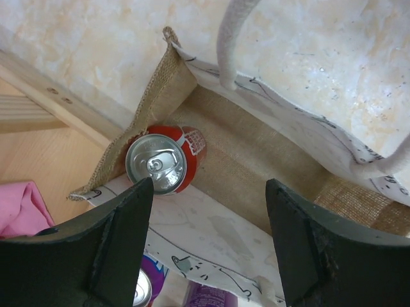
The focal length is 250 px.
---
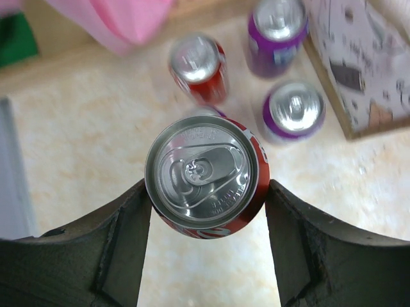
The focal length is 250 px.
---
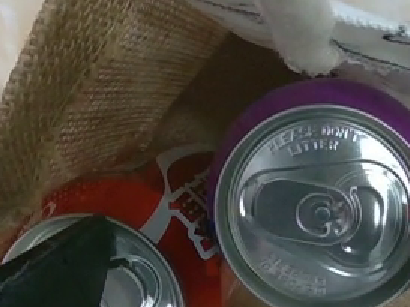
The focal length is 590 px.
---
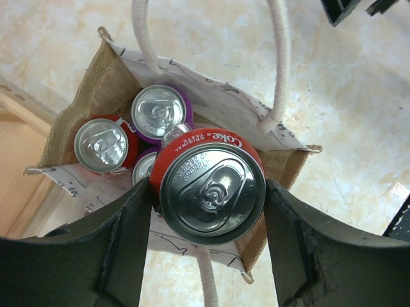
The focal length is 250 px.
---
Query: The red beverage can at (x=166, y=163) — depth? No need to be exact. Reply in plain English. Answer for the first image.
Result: Approximately 21 cm.
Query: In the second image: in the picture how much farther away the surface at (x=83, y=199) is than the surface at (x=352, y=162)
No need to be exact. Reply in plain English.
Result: Approximately 5 cm.
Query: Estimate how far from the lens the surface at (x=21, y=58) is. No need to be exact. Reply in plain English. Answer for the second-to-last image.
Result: That's 11 cm.
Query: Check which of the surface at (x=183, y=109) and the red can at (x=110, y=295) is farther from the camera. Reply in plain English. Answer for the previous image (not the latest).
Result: I think the surface at (x=183, y=109).
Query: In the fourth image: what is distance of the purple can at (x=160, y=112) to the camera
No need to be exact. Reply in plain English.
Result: Roughly 25 cm from the viewpoint.
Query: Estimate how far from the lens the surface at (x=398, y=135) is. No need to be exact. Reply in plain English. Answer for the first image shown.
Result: Depth: 29 cm.
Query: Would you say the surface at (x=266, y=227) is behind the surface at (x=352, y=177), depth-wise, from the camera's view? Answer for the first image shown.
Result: Yes
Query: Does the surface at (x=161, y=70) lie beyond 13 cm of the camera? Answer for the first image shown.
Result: Yes
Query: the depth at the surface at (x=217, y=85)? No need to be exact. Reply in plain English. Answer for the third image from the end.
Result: Its depth is about 29 cm.
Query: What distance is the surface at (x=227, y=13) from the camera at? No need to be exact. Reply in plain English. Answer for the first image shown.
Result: 11 cm, roughly.
